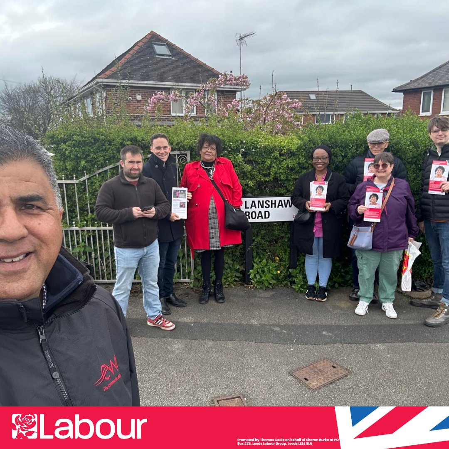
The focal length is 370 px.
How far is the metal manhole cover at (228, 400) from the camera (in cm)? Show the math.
Opposite edges: (213, 400), (245, 400)
Physical size ≈ 27.7 cm
Apparent size = 245 − 213 = 32 px
Depth = focal length × physical size ÷ apparent size = 370 × 27.7 ÷ 32 = 320.3 cm
